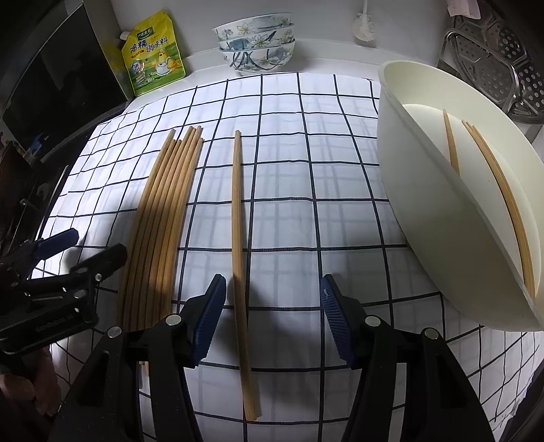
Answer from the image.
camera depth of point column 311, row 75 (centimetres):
20.8
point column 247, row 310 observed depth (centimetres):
12.2
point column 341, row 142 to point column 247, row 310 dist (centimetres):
16.5
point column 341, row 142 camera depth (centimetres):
17.8
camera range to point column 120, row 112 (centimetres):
28.7
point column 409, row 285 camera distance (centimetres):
11.8
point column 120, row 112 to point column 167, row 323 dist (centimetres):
44.3
